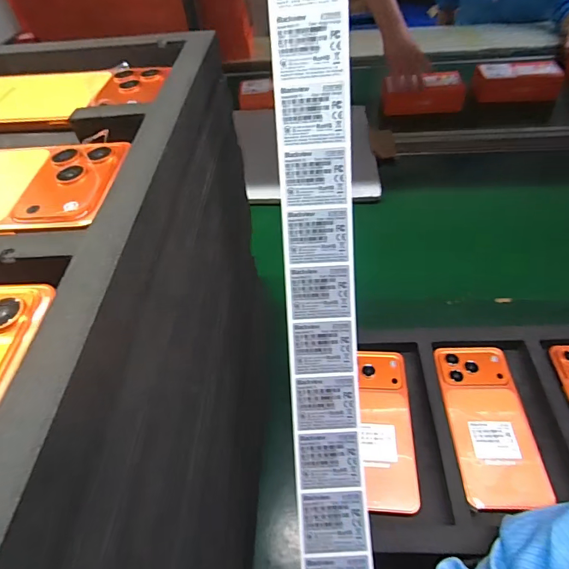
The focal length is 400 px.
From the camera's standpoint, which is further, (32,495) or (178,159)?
(178,159)

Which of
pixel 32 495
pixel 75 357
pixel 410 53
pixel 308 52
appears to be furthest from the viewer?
pixel 410 53

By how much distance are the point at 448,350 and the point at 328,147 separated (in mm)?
299

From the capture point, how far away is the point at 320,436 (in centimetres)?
26.7

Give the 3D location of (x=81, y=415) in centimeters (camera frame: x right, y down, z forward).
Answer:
(-6.6, 4.3, 13.1)

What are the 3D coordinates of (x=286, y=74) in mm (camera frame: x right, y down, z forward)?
(2, -126, 243)

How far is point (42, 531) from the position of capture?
112mm

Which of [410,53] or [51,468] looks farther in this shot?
[410,53]

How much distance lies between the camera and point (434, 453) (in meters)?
0.377

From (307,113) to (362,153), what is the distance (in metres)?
0.663

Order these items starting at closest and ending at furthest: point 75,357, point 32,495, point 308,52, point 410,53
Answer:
point 32,495 → point 75,357 → point 308,52 → point 410,53

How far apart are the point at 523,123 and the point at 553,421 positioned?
0.895 metres

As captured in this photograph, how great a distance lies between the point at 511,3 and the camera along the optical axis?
1.385 m

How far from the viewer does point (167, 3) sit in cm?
142.5

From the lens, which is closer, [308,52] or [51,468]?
[51,468]

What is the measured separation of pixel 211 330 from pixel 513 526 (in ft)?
0.866

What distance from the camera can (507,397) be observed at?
41.4 centimetres

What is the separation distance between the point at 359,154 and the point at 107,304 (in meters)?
0.807

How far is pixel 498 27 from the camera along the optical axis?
1.479m

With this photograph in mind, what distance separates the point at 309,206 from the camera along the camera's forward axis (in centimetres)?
26.0

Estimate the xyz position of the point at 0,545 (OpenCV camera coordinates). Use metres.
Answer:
(-0.069, 0.064, 0.099)

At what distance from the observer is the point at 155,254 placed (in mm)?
194

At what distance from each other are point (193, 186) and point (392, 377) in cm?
30.2
